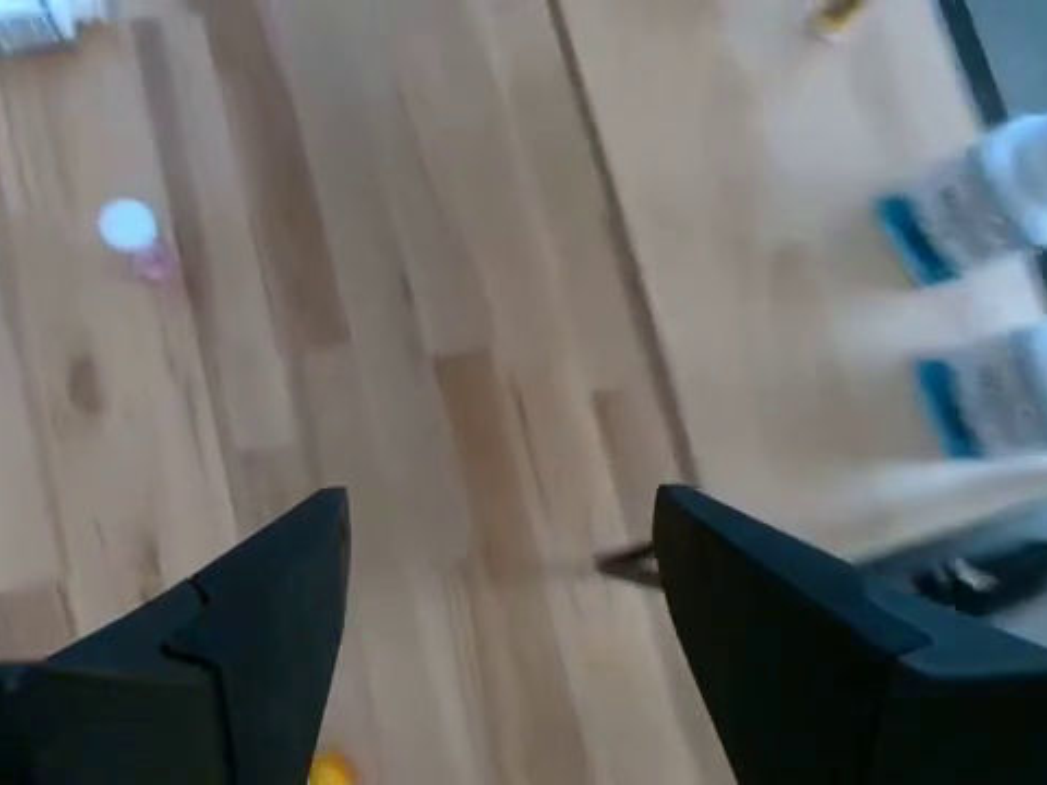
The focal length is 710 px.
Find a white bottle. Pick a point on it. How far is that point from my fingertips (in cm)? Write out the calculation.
Where the fingertips would meet: at (514, 511), depth ≈ 10.9 cm
White bottle: at (1011, 199), depth ≈ 26.4 cm
Forward = object depth − fingertip depth = 26.4 − 10.9 = 15.5 cm
Right of the fingertips ≈ 20.3 cm
Down from the fingertips ≈ -9.1 cm
Distance = √(forward² + right² + down²) = √(15.5² + 20.3² + (-9.1)²) = 27.1 cm
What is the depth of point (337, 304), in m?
0.43
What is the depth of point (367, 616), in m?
0.41
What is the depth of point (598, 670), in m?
0.43
